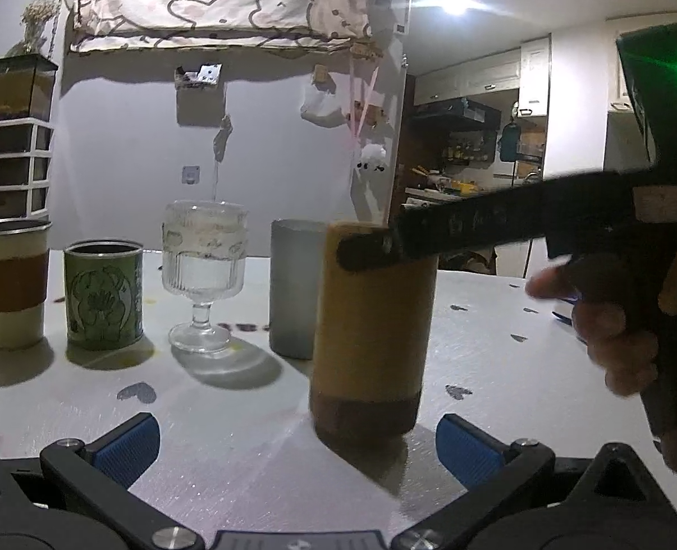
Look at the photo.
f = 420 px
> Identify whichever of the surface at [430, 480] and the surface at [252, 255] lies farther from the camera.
The surface at [252, 255] is deeper.
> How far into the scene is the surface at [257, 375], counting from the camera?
0.314 m from the camera.
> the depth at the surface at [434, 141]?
It's about 3.630 m away.
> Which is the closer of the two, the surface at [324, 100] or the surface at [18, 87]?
Should be the surface at [18, 87].
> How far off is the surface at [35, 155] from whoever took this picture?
0.898 m.
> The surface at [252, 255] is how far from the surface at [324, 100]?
approx 0.556 m
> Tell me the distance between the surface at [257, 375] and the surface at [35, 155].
It's about 1.046 m.
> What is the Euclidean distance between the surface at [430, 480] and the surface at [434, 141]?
Just about 3.760 m.
